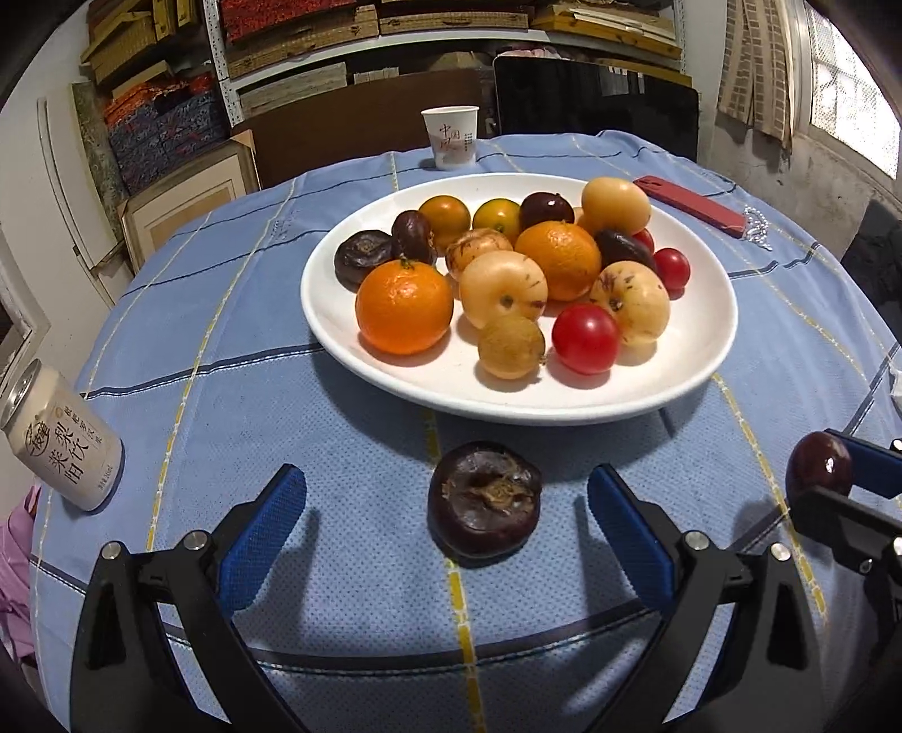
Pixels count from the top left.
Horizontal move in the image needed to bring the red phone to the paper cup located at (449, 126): left.
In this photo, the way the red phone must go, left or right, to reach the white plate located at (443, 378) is left.
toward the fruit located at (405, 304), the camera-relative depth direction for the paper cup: closer
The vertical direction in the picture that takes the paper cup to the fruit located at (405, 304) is down.
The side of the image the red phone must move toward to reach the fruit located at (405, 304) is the left.
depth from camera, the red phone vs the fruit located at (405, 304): farther
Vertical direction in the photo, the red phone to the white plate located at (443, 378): down.
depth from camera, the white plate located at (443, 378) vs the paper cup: closer
